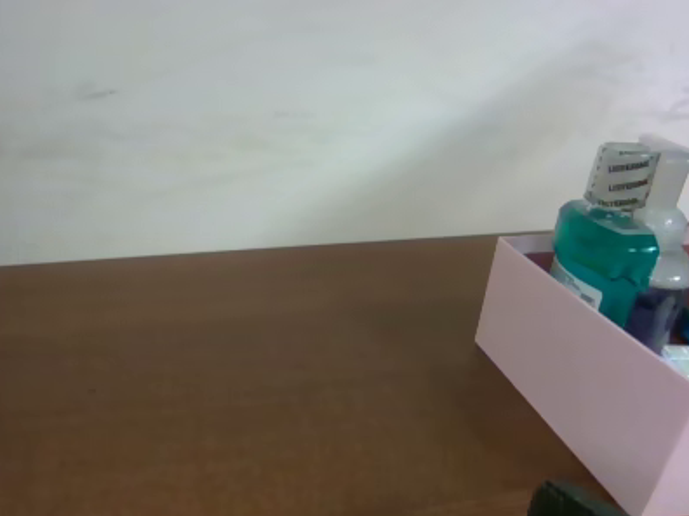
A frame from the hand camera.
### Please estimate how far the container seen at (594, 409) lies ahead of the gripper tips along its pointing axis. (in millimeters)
Still 205 mm.

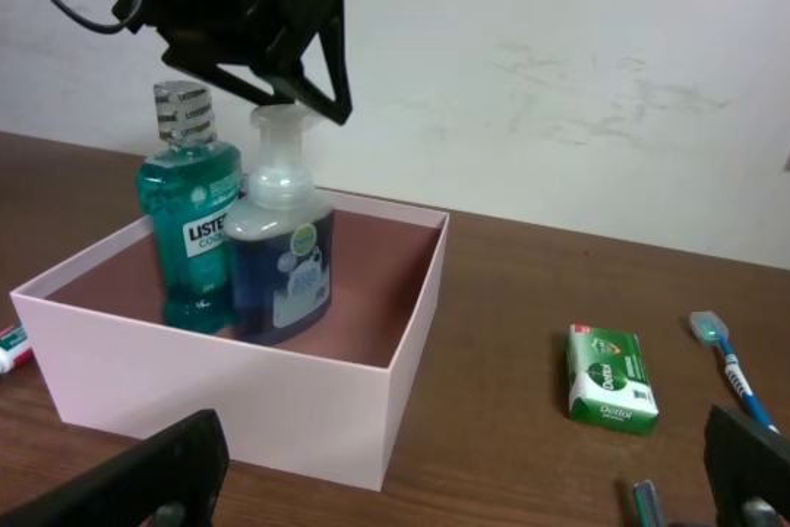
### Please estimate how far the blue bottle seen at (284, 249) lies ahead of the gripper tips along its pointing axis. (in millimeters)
Still 224 mm.

